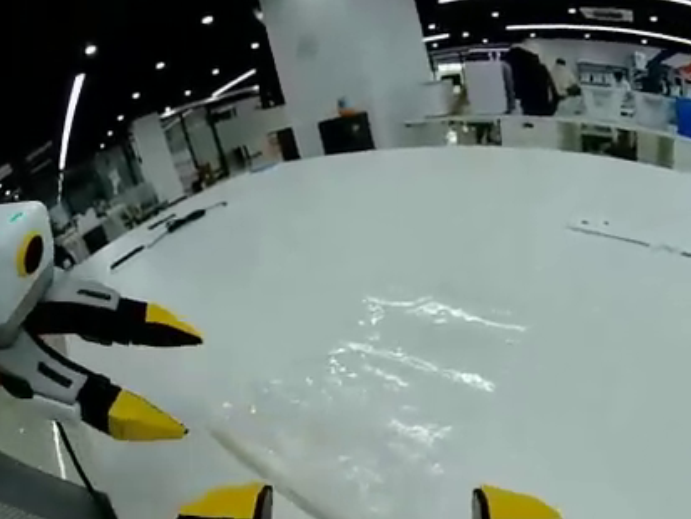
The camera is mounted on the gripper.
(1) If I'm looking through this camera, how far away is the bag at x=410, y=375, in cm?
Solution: 25.1 centimeters, roughly.
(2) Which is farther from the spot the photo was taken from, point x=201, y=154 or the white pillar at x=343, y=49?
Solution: Point x=201, y=154, I'd say.
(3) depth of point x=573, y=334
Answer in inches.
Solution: It's about 9.6 inches away.
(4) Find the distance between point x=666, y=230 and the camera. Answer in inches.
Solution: Depth: 13.9 inches.
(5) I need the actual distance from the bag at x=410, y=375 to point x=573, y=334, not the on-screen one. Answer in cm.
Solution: The distance is about 14.2 centimeters.
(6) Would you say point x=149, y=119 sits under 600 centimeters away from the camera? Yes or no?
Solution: Yes
